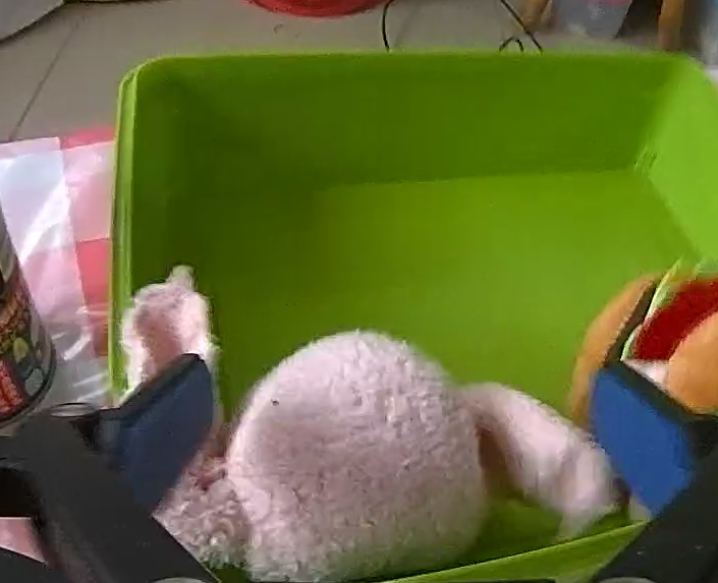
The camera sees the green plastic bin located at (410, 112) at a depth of 30.9 cm.
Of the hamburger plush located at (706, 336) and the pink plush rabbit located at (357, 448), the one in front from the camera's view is the pink plush rabbit.
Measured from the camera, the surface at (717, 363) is 19.2 cm away.
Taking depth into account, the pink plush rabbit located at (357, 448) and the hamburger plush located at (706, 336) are 10.2 cm apart.
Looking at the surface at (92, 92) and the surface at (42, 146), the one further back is the surface at (92, 92).
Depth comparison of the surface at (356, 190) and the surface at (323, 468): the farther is the surface at (356, 190).
